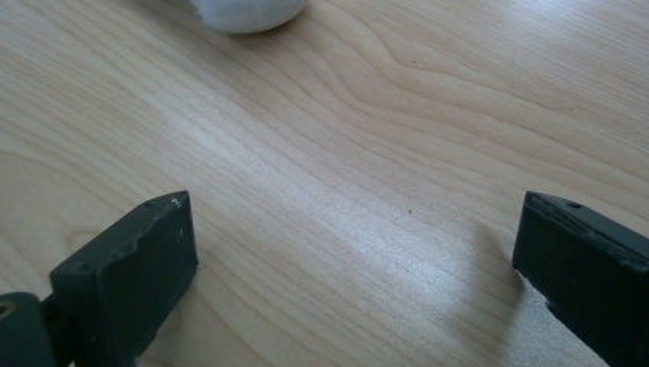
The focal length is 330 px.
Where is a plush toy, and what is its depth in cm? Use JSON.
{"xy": [233, 16], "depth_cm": 11.7}
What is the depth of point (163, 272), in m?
0.071
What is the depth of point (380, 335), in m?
0.091
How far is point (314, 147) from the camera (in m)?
0.116
